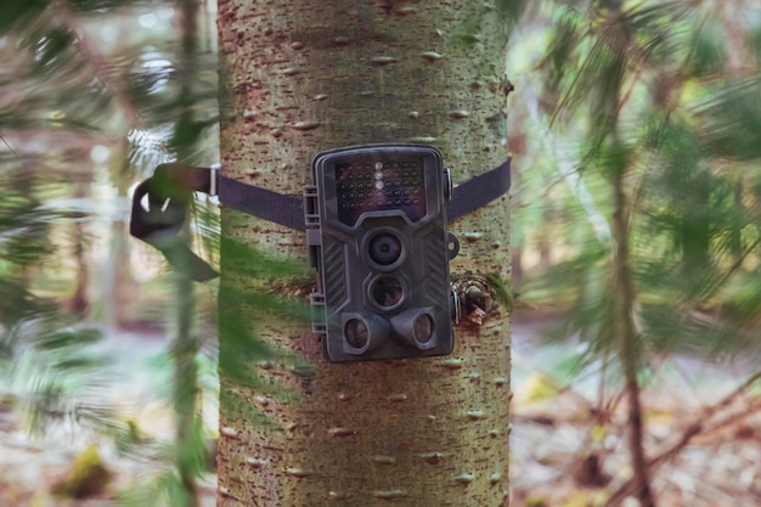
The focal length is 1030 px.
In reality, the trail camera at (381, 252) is 9.3 cm wide.
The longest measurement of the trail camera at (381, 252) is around 14.0 cm.
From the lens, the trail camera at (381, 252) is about 68.1 cm away.
